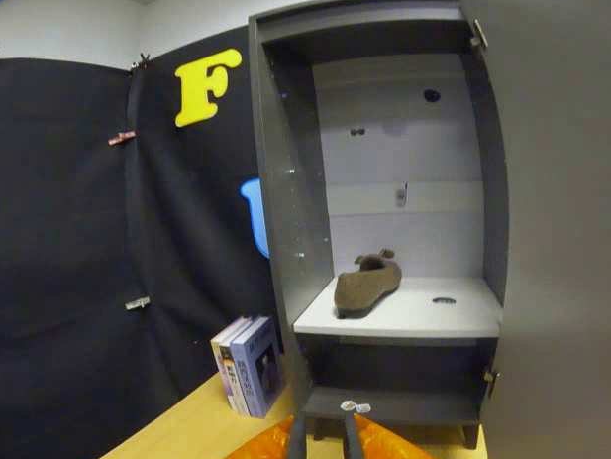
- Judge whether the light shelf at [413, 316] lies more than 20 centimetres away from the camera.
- Yes
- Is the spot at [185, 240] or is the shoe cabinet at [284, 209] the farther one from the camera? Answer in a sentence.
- I'd go with the spot at [185, 240].
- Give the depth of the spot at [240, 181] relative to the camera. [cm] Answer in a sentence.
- Its depth is about 89.9 centimetres.
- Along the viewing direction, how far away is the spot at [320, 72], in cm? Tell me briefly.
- About 68.4 centimetres.
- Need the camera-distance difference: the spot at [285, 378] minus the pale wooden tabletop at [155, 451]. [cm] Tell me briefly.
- 24.6 centimetres farther.
